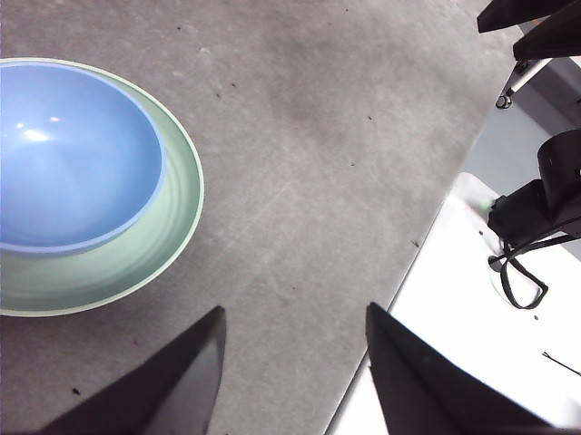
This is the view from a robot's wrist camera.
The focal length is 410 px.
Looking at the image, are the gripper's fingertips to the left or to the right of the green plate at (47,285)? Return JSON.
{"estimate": "right"}
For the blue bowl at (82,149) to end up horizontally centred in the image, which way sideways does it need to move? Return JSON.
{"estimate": "right"}
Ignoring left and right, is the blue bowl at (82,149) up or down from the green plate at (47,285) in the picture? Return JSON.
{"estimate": "up"}
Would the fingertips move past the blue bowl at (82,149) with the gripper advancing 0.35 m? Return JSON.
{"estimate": true}
